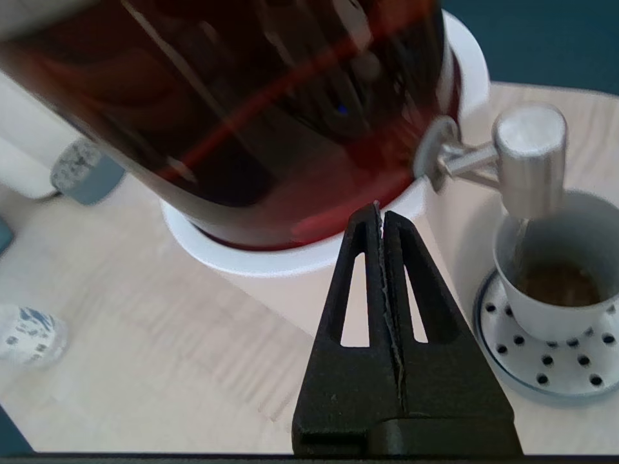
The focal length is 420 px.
front-most of the cup at (x=569, y=283), the tap at (x=529, y=155): tap
depth order the surface at (x=40, y=242) vs the surface at (x=153, y=445) - farther: surface at (x=40, y=242)
deeper of the surface at (x=134, y=222) and the surface at (x=545, y=181): surface at (x=134, y=222)
